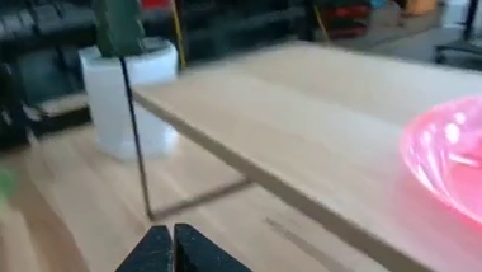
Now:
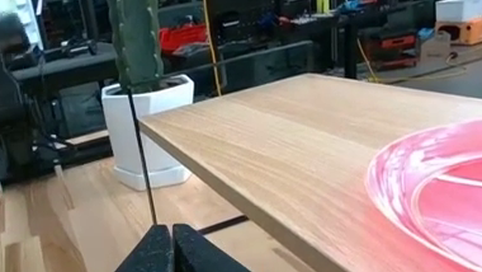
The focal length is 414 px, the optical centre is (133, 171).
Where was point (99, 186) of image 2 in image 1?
[80, 157]
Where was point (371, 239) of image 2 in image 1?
[412, 216]
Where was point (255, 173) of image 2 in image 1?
[273, 148]
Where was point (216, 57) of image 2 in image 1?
[179, 22]
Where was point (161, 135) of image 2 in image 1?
[161, 107]
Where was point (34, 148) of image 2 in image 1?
[8, 119]
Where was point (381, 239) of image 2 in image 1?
[422, 216]
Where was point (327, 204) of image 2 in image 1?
[358, 179]
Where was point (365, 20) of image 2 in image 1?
out of view
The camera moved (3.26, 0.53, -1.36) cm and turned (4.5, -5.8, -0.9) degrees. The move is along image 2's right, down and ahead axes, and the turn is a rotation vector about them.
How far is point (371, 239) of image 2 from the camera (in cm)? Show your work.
In image 1: (412, 216)
Lens distortion: small
Corrected for the turn = (412, 216) rotated by (-4.5, 5.8, 0.9) degrees = (481, 259)
Disparity in x = 481 - 371 = 110 px
Pixels from centre = 481 - 133 = 348 px
Depth = (focal length · move right - pixels from centre · move ahead) / disparity = (414 · 3.26 - 348 · (-1.36)) / 110 = (1349.64 - (-473.28)) / 110 = 1822.92 / 110 = 16.6 cm
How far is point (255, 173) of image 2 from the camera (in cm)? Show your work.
In image 1: (273, 148)
Lens distortion: small
Corrected for the turn = (273, 148) rotated by (-4.5, 5.8, 0.9) degrees = (321, 183)
Disparity in x = 321 - 255 = 66 px
Pixels from centre = 321 - 133 = 188 px
Depth = (focal length · move right - pixels from centre · move ahead) / disparity = (414 · 3.26 - 188 · (-1.36)) / 66 = (1349.64 - (-255.68)) / 66 = 1605.32 / 66 = 24.3 cm
